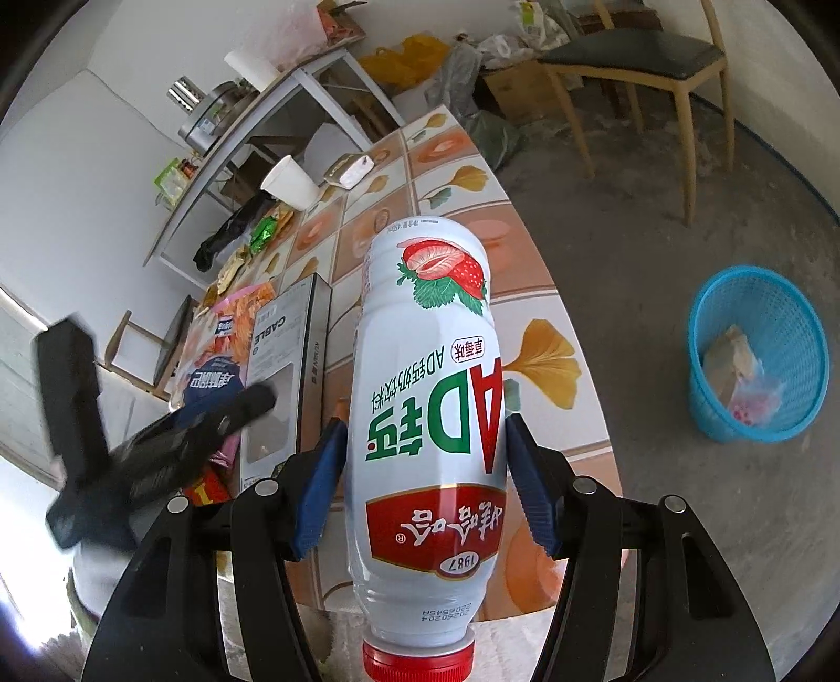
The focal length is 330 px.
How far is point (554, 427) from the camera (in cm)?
14.1
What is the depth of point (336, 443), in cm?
10.0
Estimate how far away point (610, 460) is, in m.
0.126
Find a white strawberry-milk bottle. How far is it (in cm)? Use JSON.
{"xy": [427, 467], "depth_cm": 8.5}
